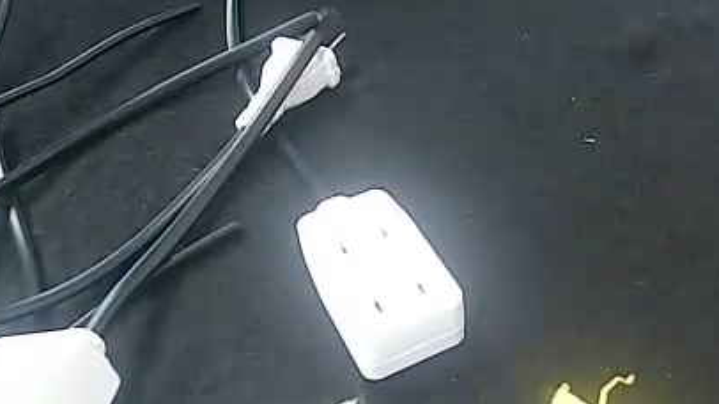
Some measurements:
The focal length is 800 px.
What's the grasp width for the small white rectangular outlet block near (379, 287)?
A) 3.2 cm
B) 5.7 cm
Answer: A)
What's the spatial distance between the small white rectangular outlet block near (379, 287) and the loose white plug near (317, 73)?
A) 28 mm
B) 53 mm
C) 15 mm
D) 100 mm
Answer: D)
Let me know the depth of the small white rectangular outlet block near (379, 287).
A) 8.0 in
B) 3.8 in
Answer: A)
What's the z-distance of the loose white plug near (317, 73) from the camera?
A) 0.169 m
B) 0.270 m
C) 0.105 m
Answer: B)
